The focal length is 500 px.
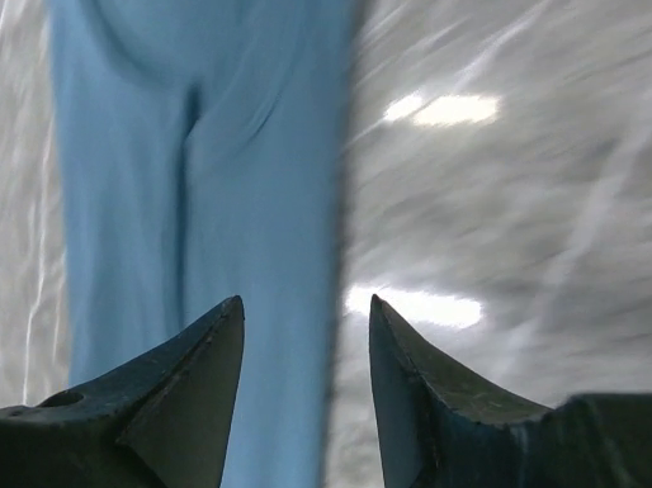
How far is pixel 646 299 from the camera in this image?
170 millimetres

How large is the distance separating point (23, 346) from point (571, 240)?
0.369 meters

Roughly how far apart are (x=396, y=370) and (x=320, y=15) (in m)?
0.161

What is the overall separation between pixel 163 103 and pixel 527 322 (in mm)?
197

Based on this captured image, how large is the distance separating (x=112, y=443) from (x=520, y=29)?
0.179 m

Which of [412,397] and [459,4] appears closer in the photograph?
[412,397]

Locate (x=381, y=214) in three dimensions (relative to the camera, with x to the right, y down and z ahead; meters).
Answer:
(0.023, -0.012, 0.211)

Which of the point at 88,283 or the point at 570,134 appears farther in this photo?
the point at 88,283

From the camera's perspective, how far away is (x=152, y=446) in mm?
73

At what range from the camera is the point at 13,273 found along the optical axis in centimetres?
35.2

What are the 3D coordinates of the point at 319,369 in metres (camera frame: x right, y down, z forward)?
(-0.003, 0.059, 0.236)

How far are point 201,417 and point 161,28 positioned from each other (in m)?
0.210

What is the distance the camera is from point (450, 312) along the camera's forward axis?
20.3 cm

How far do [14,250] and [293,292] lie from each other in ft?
0.764

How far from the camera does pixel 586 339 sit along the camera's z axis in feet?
0.592

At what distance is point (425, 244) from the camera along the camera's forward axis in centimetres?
20.4

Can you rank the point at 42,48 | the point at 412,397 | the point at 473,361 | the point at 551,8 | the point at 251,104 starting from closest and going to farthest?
the point at 412,397 → the point at 551,8 → the point at 473,361 → the point at 251,104 → the point at 42,48

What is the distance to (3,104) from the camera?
32.5 cm

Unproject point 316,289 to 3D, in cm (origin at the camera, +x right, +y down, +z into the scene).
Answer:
(-0.4, 2.1, 22.9)

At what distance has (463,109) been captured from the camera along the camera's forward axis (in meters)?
0.188

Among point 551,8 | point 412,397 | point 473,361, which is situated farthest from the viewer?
point 473,361

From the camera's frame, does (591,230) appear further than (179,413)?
Yes

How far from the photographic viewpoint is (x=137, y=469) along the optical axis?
67mm
